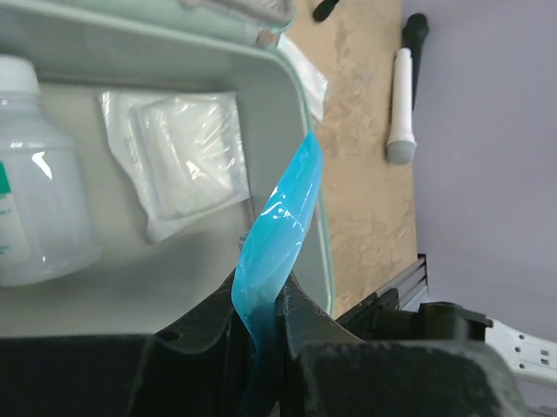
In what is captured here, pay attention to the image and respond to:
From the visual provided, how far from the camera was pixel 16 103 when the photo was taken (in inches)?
5.88

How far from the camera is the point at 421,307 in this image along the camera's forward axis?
0.469 m

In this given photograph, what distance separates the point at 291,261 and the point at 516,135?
2.290 feet

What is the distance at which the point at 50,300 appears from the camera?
0.191 meters

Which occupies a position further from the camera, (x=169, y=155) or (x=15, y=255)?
(x=169, y=155)

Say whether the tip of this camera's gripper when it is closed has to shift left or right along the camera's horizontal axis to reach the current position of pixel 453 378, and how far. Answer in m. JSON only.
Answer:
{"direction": "right", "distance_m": 0.024}

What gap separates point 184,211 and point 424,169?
0.611 meters

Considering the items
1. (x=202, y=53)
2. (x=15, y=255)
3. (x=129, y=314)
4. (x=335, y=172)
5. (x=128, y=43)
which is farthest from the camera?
(x=335, y=172)

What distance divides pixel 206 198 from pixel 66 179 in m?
0.106

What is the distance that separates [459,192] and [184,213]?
24.45 inches

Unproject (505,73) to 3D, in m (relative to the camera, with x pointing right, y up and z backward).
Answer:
(0.412, 0.258, -0.625)

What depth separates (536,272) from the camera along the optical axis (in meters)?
0.630

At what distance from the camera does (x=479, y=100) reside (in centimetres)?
65.2

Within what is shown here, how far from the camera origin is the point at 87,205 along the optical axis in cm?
17.2

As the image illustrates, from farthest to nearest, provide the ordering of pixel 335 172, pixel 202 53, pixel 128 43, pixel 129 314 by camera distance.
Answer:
1. pixel 335 172
2. pixel 129 314
3. pixel 202 53
4. pixel 128 43

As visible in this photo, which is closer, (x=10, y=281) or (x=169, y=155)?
(x=10, y=281)

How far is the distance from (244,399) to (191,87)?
234 mm

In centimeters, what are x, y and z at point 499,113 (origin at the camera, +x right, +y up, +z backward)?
(40.9, 18.6, -63.6)

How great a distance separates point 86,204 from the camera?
171mm

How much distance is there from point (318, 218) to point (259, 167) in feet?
0.233

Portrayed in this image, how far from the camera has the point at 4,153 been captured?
141 mm

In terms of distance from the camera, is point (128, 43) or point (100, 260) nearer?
point (128, 43)

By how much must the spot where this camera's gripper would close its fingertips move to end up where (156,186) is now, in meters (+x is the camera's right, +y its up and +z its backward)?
(-0.078, 0.041, -0.080)

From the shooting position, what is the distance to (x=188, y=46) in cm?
18.5

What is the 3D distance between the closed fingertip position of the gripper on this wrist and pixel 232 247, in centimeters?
15.1

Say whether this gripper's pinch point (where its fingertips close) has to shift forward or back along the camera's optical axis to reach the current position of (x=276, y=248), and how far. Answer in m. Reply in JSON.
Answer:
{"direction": "back", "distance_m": 0.055}

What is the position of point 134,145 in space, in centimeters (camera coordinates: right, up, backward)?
(-9.8, 4.3, -22.0)
